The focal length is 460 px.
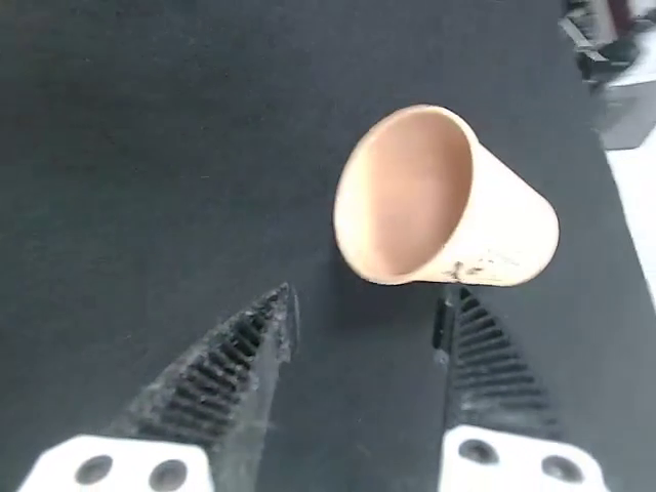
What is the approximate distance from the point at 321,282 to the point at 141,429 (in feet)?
0.47

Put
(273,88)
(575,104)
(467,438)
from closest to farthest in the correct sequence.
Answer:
(467,438), (273,88), (575,104)

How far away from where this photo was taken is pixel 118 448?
77 millimetres

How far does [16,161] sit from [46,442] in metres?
0.10

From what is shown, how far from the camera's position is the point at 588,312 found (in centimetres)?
33.1

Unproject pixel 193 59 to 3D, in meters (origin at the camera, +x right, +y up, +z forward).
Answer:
(-0.051, 0.071, 0.184)

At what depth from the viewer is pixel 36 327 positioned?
165 millimetres

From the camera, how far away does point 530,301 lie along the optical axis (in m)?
0.30

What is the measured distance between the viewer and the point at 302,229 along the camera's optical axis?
214 mm

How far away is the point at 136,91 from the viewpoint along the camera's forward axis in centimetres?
17.5

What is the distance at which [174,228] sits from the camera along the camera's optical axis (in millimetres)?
186

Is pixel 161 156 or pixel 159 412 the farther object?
pixel 161 156

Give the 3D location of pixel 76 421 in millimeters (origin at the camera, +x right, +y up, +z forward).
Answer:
(-91, -68, 174)

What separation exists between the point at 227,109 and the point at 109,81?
0.146 feet

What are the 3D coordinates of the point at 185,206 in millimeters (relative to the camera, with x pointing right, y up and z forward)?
(-55, 13, 187)

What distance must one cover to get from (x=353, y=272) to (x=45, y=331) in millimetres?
131

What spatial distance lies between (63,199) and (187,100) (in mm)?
59

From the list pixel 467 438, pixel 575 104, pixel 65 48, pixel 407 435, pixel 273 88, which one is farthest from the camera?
pixel 575 104

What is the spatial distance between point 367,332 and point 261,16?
0.507 ft

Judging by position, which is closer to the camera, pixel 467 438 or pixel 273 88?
pixel 467 438

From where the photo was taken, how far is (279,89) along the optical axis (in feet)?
0.67

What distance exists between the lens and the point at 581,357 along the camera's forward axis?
33.1 cm

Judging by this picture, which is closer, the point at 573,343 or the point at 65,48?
the point at 65,48
